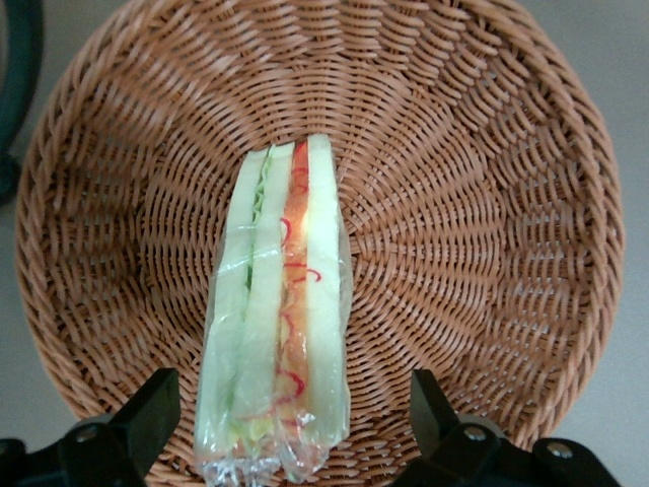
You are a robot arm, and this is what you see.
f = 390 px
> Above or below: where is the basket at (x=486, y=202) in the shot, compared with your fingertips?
In the shot, the basket at (x=486, y=202) is above the fingertips.
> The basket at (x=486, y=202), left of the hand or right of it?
From what I can see, right.
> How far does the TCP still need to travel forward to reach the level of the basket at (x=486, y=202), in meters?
0.074 meters in the pointing direction.
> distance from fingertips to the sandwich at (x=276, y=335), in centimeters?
About 3.4 centimeters from the sandwich at (x=276, y=335).
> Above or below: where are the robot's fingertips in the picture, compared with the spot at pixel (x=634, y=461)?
In the picture, the robot's fingertips are above the spot at pixel (x=634, y=461).
